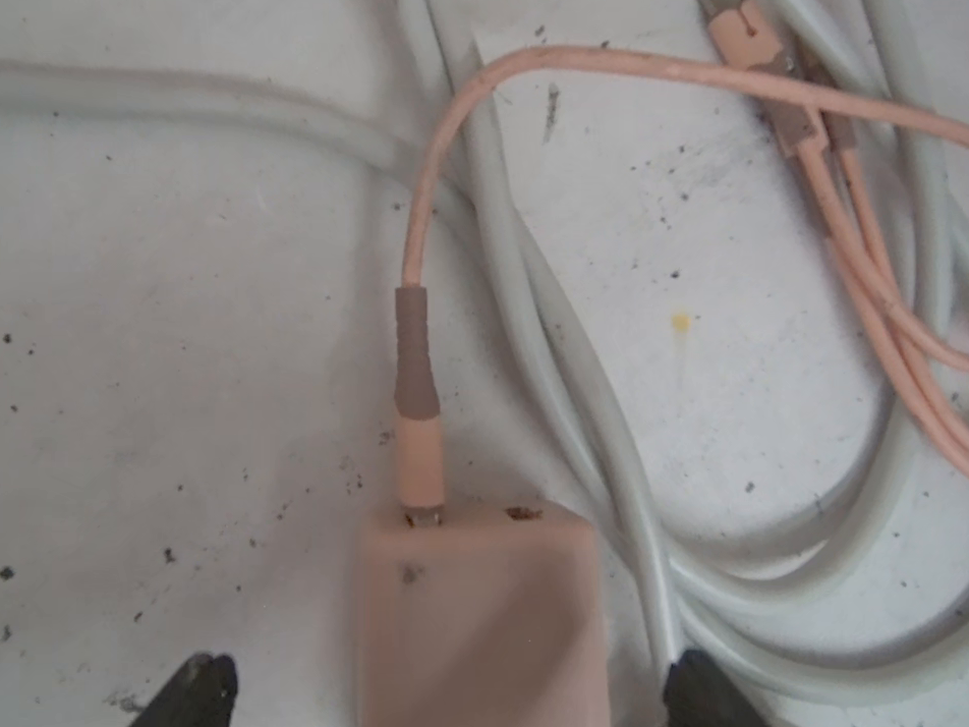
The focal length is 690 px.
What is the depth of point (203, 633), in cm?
12.7
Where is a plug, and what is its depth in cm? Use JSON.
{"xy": [478, 631], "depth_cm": 11.1}
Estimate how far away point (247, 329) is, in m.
0.13
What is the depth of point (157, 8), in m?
0.13
